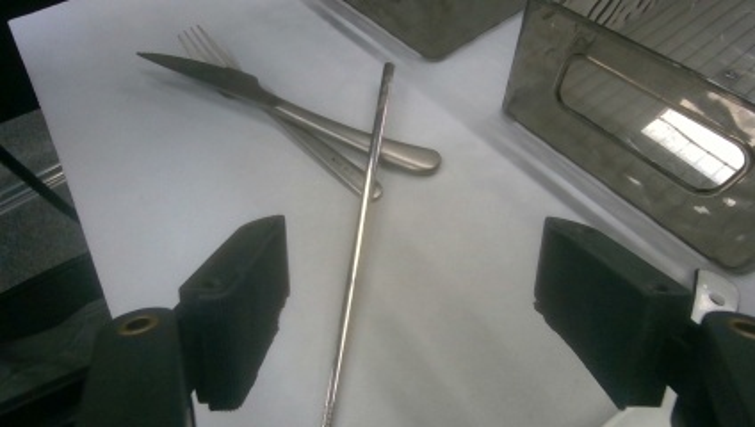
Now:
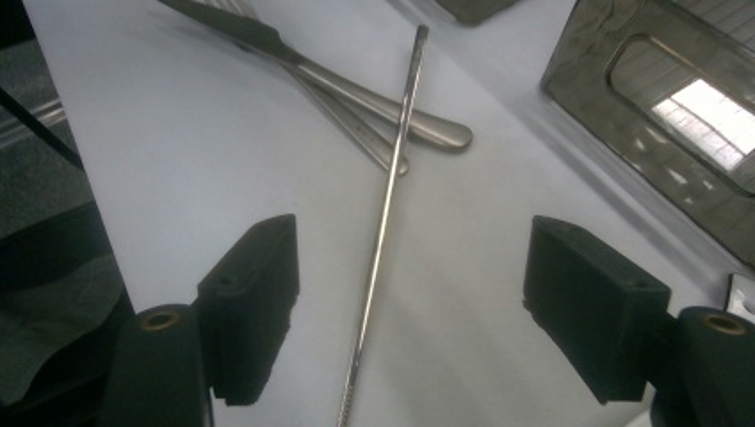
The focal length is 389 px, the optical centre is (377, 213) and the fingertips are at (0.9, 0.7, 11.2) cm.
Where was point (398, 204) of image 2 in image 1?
[373, 226]
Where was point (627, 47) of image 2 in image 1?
[569, 66]
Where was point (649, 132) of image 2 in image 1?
[605, 143]
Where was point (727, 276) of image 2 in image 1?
[693, 272]
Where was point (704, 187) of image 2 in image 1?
[661, 190]
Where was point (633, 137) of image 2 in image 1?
[591, 149]
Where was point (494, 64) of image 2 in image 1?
[458, 93]
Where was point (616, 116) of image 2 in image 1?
[574, 131]
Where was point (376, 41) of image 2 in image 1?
[348, 81]
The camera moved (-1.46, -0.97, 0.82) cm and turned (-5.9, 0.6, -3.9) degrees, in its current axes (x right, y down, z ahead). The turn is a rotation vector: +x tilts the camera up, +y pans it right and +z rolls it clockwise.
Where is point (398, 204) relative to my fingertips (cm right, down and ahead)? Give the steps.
Match in image 1: (373, 226)
Lens distortion: small
Corrected for the turn = (373, 226) rotated by (5.9, -0.6, 3.9) degrees = (369, 185)
Parallax in x = 369 - 398 = -29 px
Pixels from centre = 369 - 377 = -8 px
Depth = (focal length * move right - pixels from centre * move ahead) / parallax = (389 * (-1.46) - (-8) * 0.82) / (-29) = (-567.94 - (-6.56)) / (-29) = -561.38 / (-29) = 19.4 cm
Right of the camera = (x - centre x) * depth / focal length = (398 - 377) * 19.4 / 389 = 1.0 cm
Down from the camera = (y - centre y) * depth / focal length = (204 - 213) * 19.4 / 389 = -0.4 cm
From the fingertips = (right, down, depth) - fingertips = (1.0, -0.4, 19.4) - (0.9, 0.7, 11.2) = (0.1, -1.1, 8.2) cm
Would closing now pinch that exact spot? no
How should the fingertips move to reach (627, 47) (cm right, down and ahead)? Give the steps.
Match in image 1: (569, 66)
Lens distortion: small
Corrected for the turn = (569, 66) rotated by (5.9, -0.6, 3.9) degrees = (584, 33)
Parallax in x = 584 - 627 = -43 px
Pixels from centre = 584 - 377 = 207 px
Depth = (focal length * move right - pixels from centre * move ahead) / parallax = (389 * (-1.46) - 207 * 0.82) / (-43) = (-567.94 - 169.74) / (-43) = -737.68 / (-43) = 17.2 cm
Right of the camera ≈ 11.2 cm
Down from the camera ≈ -7.5 cm
From the fingertips = (right, down, depth) - fingertips = (11.2, -7.5, 17.2) - (0.9, 0.7, 11.2) = (10.3, -8.2, 6.0) cm
Would closing now pinch that exact spot? no
